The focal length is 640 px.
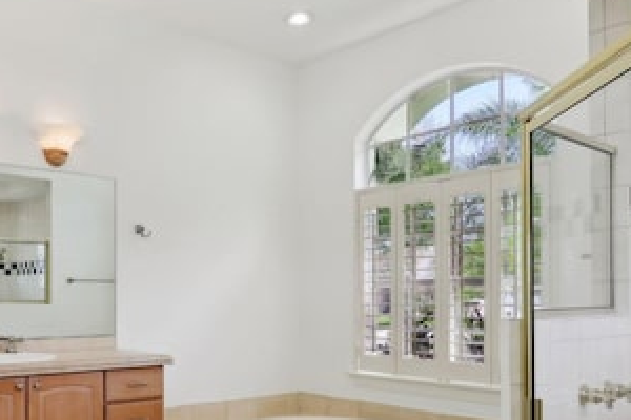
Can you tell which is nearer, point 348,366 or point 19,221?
point 19,221

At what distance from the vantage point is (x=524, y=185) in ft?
7.34

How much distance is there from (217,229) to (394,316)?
48.6 inches

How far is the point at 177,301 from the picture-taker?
3.86 meters

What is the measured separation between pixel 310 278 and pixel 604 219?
264 centimetres

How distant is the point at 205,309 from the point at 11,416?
64.9 inches

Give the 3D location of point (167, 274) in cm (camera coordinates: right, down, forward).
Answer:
(-92, 39, 382)

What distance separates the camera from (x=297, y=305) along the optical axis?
458cm

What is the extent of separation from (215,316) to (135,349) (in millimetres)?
663

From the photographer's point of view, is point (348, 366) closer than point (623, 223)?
No

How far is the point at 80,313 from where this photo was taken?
333cm

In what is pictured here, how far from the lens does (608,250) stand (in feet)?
6.85

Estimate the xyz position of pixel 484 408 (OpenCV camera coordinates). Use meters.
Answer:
(0.88, 1.08, 3.60)

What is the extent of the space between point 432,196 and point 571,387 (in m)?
2.03

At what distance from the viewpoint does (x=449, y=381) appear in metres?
3.77

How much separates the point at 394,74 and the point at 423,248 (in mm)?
1102

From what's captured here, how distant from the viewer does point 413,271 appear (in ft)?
13.2

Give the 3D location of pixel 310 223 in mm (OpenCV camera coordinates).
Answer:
(-60, 107, 4585)

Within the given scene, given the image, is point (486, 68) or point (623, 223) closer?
point (623, 223)

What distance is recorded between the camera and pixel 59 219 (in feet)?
10.9

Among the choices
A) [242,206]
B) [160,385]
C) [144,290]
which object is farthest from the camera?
[242,206]

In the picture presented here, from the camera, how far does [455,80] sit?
4.11 metres

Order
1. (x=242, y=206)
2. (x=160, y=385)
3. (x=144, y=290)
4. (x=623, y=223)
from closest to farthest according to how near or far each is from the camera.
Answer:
(x=623, y=223) → (x=160, y=385) → (x=144, y=290) → (x=242, y=206)
